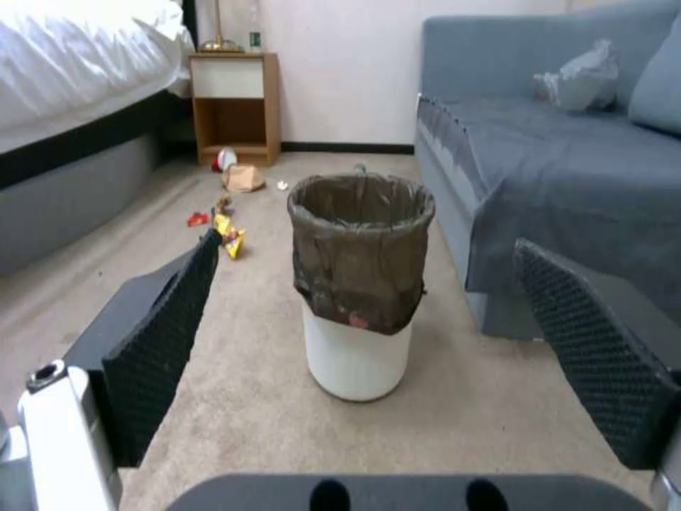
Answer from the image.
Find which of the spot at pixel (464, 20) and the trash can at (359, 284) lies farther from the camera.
The spot at pixel (464, 20)
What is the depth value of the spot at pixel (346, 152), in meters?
Approx. 2.022 m
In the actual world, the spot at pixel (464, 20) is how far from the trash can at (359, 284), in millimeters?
Approx. 1516 mm
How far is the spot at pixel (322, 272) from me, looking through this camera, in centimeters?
Approx. 52.6 cm
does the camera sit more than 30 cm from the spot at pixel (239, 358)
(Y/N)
Y
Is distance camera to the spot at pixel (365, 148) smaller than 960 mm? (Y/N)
N
